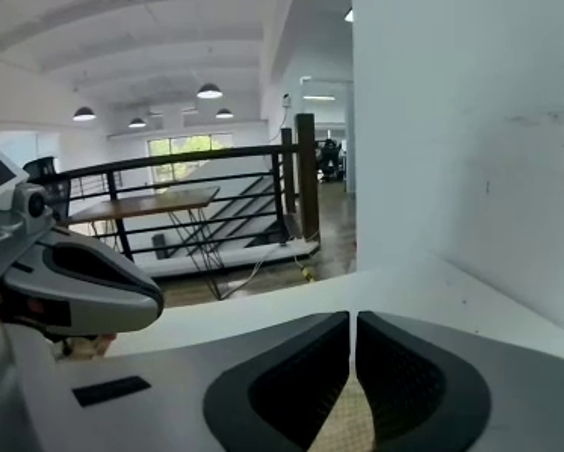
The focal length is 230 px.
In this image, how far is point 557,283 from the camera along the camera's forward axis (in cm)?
15.8

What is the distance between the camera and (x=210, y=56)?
383.7 cm

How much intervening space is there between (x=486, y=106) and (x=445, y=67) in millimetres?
128

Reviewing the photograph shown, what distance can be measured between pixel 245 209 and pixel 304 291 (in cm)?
199.9

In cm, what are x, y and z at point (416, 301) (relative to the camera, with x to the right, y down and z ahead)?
(20.7, 13.0, 31.9)

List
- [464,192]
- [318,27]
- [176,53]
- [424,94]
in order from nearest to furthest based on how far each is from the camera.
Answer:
[464,192] → [424,94] → [318,27] → [176,53]

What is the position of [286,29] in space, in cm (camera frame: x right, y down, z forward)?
(-8.1, -172.6, 165.6)

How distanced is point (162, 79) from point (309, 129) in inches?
161.00

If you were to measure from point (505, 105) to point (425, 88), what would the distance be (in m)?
0.198

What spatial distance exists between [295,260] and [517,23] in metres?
2.164

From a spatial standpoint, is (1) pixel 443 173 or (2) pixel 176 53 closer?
(1) pixel 443 173

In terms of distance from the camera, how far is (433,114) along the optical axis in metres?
0.349

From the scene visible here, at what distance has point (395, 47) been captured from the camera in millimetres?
413

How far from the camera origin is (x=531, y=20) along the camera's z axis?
0.342 feet

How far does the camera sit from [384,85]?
0.494m

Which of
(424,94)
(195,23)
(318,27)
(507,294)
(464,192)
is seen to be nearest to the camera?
(507,294)

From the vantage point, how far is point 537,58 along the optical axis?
120 millimetres

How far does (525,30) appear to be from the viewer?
4.70 inches

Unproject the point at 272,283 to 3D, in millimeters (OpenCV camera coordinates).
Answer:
(-82, 464, 1903)

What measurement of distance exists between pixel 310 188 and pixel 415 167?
1643mm

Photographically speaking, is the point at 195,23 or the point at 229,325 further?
the point at 195,23

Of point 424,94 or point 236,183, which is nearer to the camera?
point 424,94

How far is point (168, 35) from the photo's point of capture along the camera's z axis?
321.1cm
